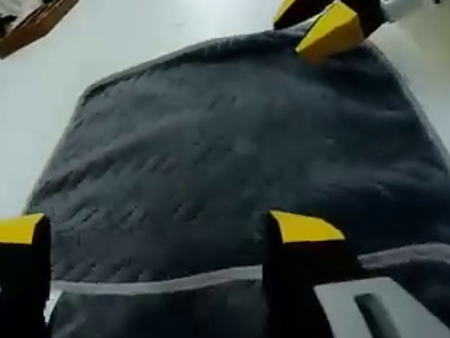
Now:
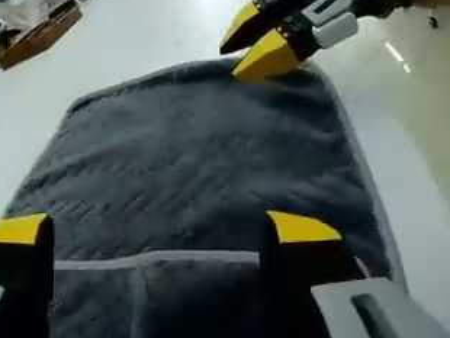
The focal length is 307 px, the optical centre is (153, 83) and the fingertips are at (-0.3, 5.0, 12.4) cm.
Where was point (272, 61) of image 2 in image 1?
[336, 36]
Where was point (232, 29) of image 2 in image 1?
[287, 3]
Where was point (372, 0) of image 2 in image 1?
out of view
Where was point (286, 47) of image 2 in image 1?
[355, 20]
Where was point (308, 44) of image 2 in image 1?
[375, 17]
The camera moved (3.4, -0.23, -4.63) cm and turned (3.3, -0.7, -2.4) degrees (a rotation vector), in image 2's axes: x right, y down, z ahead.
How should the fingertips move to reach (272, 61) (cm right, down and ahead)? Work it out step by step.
Same point in image 1: (336, 36)
Lens distortion: too large to triangulate
Depth by eye: about 21.2 cm
Right of the camera: about 8.6 cm
Down from the camera: about -1.6 cm
From the fingertips = (right, down, depth) - fingertips = (8.6, -1.6, 21.2) - (-0.3, 5.0, 12.4) = (8.9, -6.6, 8.8) cm
Between the fingers? no
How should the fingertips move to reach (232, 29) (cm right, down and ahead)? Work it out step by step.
Same point in image 1: (287, 3)
Lens distortion: too large to triangulate
Depth by eye: about 25.6 cm
Right of the camera: about 6.8 cm
Down from the camera: about -4.6 cm
From the fingertips = (right, down, depth) - fingertips = (6.8, -4.6, 25.6) - (-0.3, 5.0, 12.4) = (7.1, -9.6, 13.2) cm
Between the fingers? no
